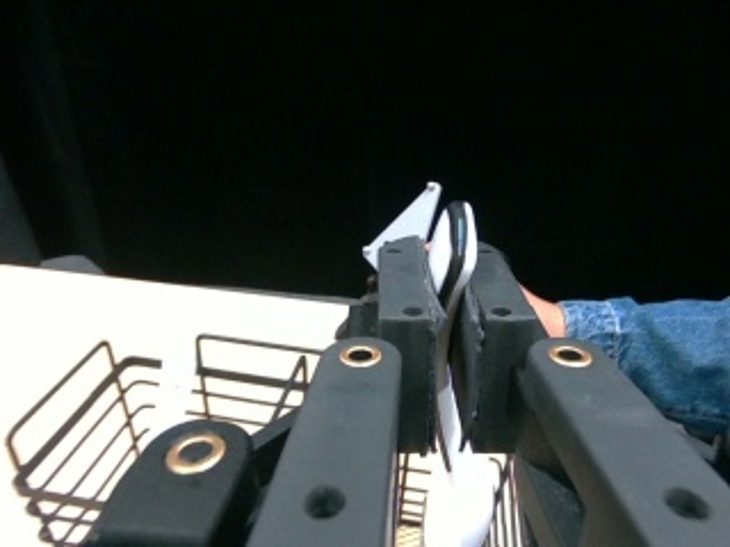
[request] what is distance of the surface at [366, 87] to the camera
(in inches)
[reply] roughly 38in
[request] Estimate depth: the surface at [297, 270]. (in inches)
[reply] roughly 48in
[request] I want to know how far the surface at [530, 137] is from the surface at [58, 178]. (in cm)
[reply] roughly 117cm
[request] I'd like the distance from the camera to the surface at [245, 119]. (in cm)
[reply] roughly 107cm
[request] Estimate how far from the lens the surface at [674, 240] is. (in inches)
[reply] roughly 39in
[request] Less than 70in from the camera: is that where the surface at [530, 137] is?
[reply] yes
